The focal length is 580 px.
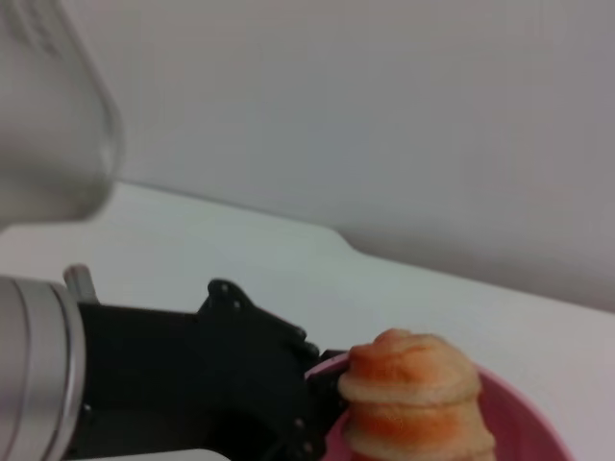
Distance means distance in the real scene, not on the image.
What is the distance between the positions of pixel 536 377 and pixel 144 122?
402 millimetres

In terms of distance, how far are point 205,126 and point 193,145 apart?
3.1 centimetres

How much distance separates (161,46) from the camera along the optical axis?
19.01 inches

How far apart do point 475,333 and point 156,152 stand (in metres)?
0.34

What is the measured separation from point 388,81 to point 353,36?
0.130 ft

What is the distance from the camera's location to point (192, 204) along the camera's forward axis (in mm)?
600

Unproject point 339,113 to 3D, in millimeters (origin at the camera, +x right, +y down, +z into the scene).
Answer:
(20, -92, 453)

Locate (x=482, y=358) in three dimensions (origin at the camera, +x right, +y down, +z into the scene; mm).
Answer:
(123, 93, 428)

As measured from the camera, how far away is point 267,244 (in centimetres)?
54.8

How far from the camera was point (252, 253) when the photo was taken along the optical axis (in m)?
0.54

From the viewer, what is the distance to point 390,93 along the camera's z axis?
1.386 feet

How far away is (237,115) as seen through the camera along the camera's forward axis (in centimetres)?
49.8

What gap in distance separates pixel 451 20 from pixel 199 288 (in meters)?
0.29

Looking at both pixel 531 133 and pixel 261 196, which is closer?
pixel 531 133

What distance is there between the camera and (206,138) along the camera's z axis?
20.94 inches

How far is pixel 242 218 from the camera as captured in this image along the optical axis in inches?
22.73

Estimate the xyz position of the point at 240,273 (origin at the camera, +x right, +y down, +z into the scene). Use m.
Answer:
(-0.066, 0.037, 0.521)

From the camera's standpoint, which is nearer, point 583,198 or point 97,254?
point 583,198

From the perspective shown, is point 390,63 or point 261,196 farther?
point 261,196

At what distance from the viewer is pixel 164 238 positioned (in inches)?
22.11

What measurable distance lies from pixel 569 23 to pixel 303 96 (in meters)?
0.20
